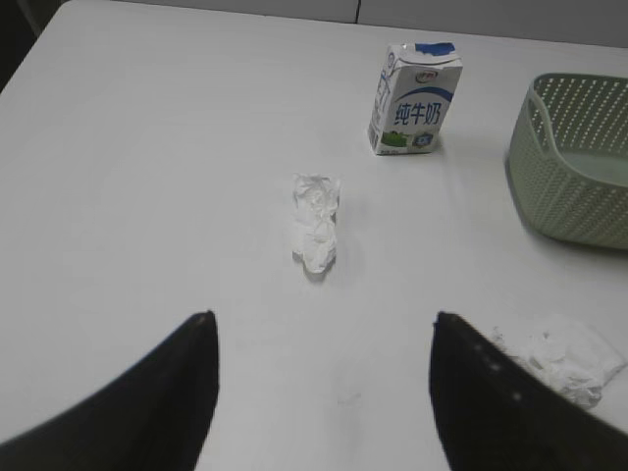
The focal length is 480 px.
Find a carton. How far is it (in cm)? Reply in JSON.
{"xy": [412, 99], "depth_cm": 45.4}
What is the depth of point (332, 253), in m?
0.396
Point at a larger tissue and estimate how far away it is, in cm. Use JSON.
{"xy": [559, 355], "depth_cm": 35.9}
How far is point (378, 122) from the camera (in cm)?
48.3
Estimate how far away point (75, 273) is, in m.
0.379
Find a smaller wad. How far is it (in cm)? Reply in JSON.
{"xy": [316, 222], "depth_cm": 41.0}
